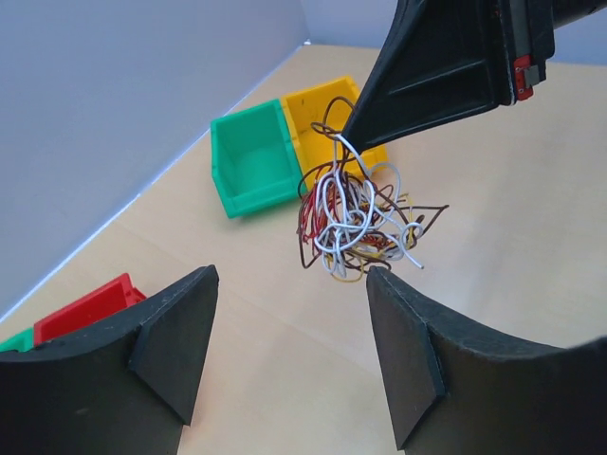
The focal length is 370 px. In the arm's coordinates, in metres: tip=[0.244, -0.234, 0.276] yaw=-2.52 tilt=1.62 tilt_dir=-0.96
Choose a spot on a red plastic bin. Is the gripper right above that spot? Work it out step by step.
Red plastic bin: at (119, 294)
Spot straight below the gripper: (375, 435)
Gap right in the image ≈ -0.278 m
Gap up in the image ≈ 0.153 m
Image right, in the arm's axes = (cos(yaw), sin(yaw)) = (cos(-2.52), sin(-2.52)) = (-0.813, -0.582)
Image up, in the arm's axes = (-sin(yaw), cos(yaw)) = (0.582, -0.813)
Move = gap right * image right + gap up * image up = -0.278 * (-0.813, -0.582) + 0.153 * (0.582, -0.813) = (0.315, 0.037) m
Target = tip + move = (0.244, -0.234) + (0.315, 0.037) = (0.559, -0.197) m
Distance to move = sqrt(0.315^2 + 0.037^2) = 0.317 m
Lined up (within 0.02 m)? 0.317 >= 0.02, so no
